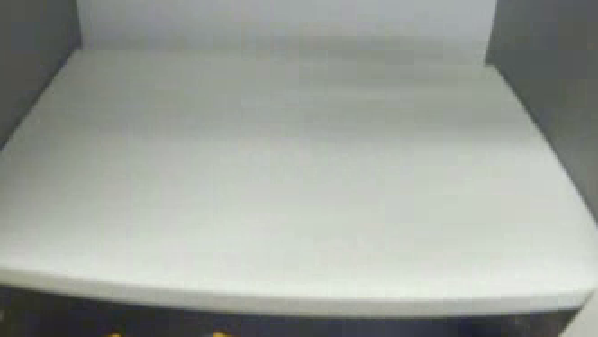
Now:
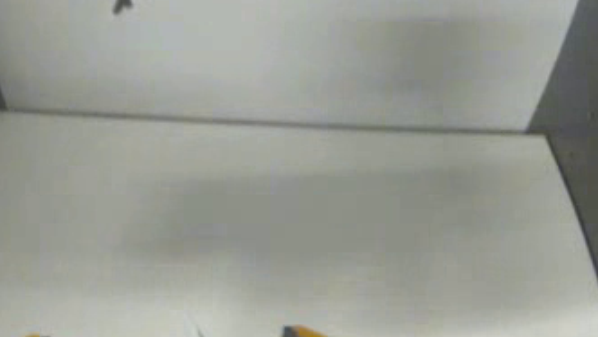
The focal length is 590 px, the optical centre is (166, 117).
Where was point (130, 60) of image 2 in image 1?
[187, 6]
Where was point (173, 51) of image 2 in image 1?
out of view
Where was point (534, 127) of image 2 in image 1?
[485, 59]
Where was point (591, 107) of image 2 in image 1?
[518, 22]
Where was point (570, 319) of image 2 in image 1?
[522, 148]
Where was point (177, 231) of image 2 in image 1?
[225, 97]
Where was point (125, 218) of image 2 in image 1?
[186, 91]
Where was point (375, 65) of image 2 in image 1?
[362, 12]
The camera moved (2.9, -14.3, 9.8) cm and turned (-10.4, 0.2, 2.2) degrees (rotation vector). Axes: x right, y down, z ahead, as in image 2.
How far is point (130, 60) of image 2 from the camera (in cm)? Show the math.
Match in image 1: (187, 6)
Lens distortion: too large to triangulate
Depth by eye ≈ 33.7 cm
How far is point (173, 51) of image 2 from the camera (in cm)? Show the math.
Match in image 1: out of view, so can't triangulate
Depth by eye ≈ 32.9 cm
